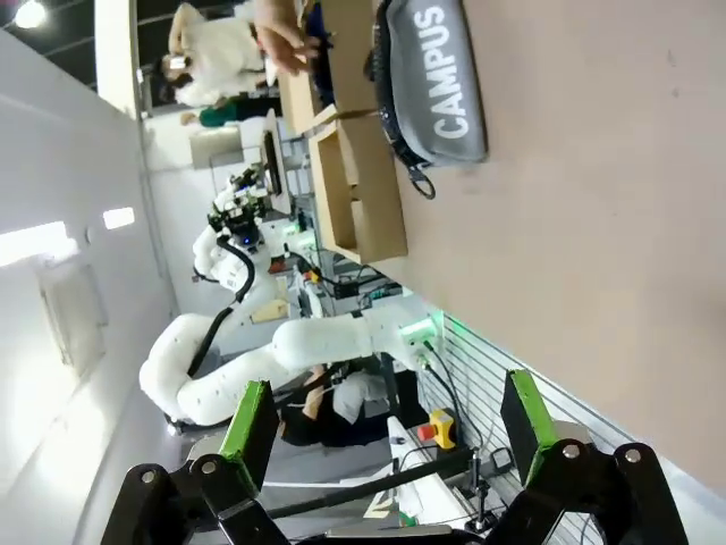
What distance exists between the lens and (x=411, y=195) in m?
0.629

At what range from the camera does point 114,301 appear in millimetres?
3427

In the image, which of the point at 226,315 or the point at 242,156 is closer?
the point at 226,315

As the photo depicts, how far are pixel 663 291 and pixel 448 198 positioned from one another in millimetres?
320

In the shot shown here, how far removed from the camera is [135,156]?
502.6cm

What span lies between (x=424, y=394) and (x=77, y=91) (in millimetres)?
4161

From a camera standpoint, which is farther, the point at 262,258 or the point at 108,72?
the point at 108,72

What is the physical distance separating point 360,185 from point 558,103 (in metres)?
0.392

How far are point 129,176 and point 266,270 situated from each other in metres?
4.698

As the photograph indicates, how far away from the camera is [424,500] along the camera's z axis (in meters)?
1.009

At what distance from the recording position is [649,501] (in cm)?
7.6

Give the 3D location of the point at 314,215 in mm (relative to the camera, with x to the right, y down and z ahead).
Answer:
(-288, -388, 2403)

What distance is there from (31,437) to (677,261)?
2.624 m

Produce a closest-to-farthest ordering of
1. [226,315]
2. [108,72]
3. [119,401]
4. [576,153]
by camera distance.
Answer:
[576,153]
[226,315]
[119,401]
[108,72]

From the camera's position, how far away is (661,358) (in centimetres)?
24.2

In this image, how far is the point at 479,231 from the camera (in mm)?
464

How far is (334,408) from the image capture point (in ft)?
9.721

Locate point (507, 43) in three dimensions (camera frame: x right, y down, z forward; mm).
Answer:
(133, -220, 324)

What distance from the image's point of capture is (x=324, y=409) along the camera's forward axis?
9.729ft

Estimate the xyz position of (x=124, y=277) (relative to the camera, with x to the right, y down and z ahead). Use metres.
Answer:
(-2.529, -0.037, 3.870)

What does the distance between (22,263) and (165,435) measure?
243.7 centimetres

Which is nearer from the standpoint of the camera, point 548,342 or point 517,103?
point 517,103

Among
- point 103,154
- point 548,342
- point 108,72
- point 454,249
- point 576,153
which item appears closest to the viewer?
point 576,153
